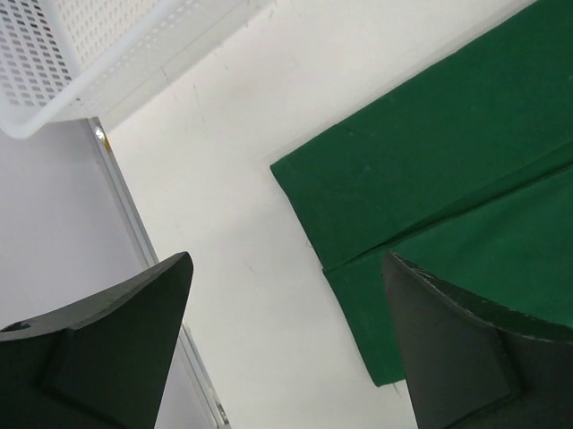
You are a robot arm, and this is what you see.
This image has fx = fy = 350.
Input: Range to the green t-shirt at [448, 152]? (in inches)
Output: I'd say 12.0 inches.
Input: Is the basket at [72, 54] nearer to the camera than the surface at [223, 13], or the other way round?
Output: The surface at [223, 13], I think.
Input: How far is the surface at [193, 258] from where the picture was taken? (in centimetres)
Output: Approximately 42.0 centimetres.
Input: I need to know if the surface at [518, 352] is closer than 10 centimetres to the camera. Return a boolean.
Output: True
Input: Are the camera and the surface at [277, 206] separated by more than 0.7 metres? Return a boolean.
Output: False
